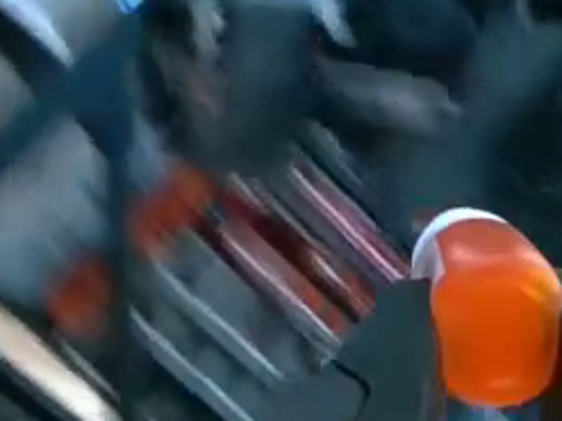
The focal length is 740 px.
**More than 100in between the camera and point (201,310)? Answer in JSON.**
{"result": false}

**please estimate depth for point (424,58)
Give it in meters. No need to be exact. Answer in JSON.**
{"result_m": 0.22}

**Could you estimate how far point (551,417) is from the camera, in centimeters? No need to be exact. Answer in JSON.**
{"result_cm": 9}

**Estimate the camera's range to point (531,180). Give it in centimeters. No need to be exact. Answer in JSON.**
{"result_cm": 19}

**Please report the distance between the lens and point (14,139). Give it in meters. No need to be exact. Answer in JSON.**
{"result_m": 0.50}

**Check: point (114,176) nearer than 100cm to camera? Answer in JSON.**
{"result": true}

